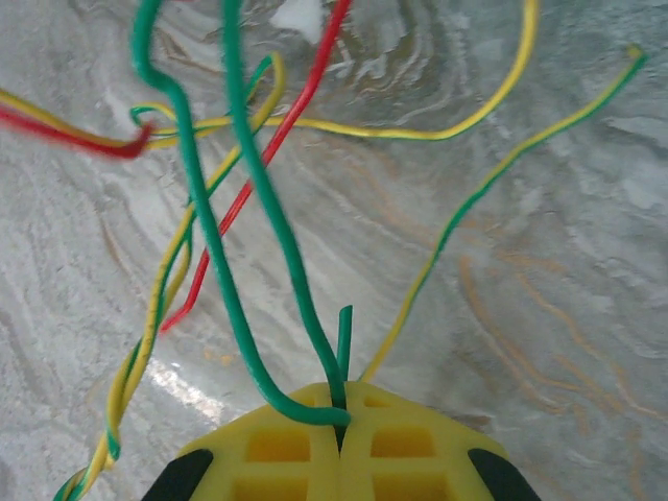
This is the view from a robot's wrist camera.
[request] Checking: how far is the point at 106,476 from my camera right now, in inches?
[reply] 5.8 inches
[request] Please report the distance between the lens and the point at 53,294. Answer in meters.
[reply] 0.160 meters
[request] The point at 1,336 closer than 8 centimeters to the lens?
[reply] no
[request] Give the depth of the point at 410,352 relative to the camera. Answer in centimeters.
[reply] 12.9 centimeters
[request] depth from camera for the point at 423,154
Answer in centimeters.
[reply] 13.4 centimeters
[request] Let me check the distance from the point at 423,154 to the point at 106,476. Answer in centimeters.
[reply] 16.0 centimeters
